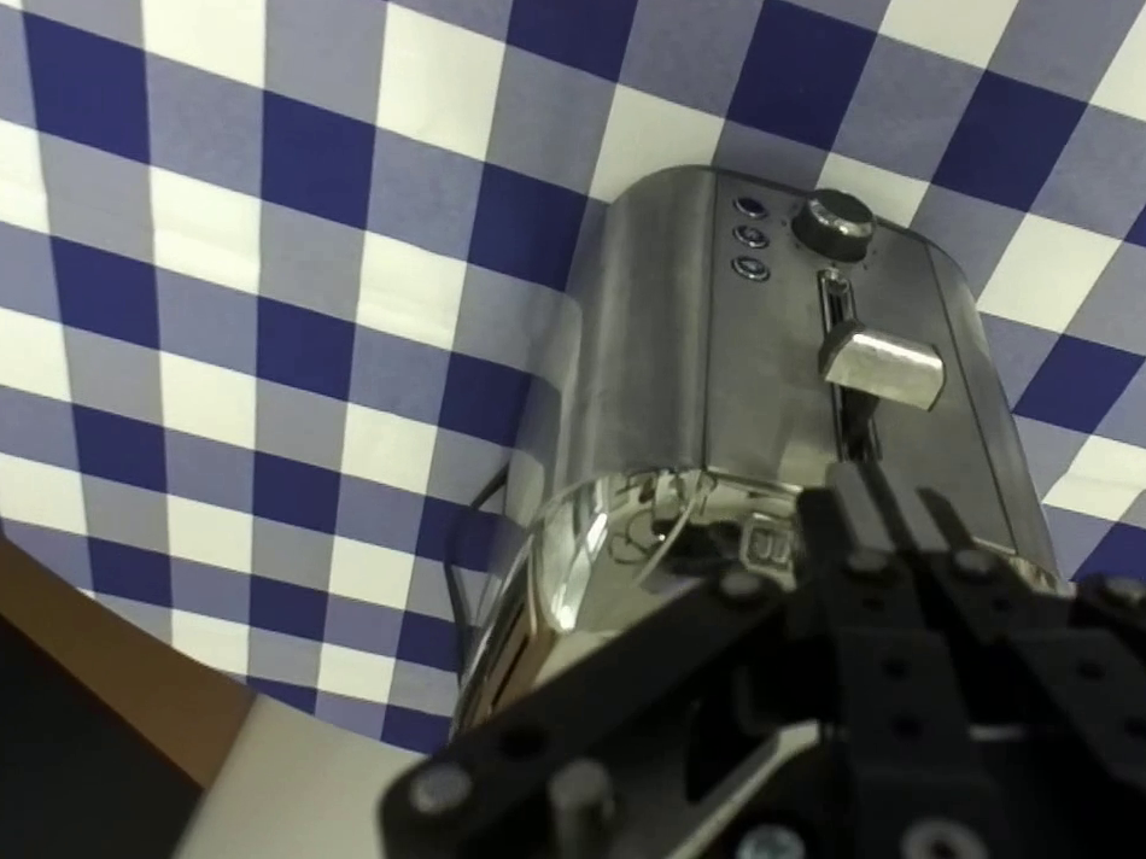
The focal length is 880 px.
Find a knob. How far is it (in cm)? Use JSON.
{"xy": [836, 226], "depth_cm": 27.6}
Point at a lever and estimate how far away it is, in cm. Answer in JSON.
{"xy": [884, 367], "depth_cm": 20.7}
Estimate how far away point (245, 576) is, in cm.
45.3
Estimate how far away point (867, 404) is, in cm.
21.7
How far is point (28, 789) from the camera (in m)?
0.733
